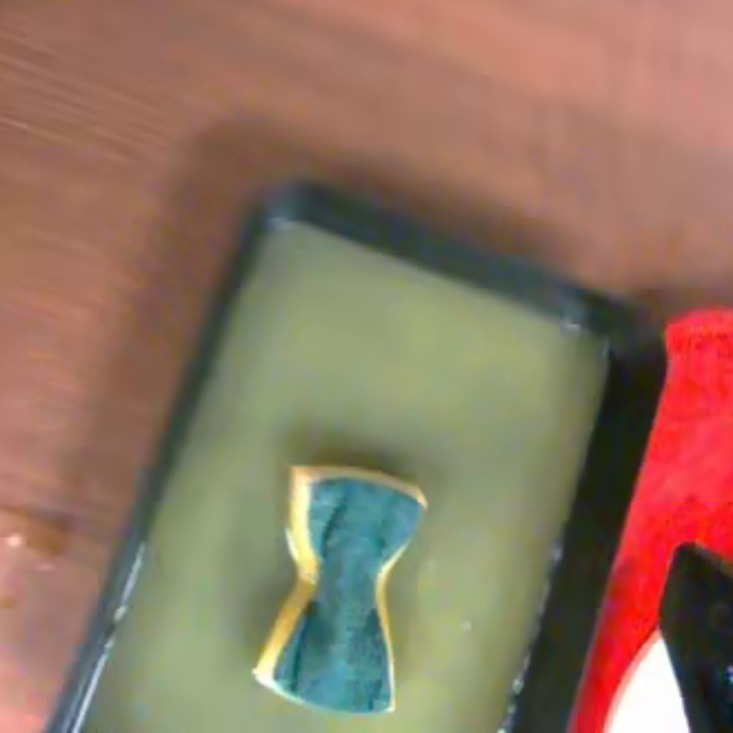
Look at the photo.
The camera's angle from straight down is 12 degrees.
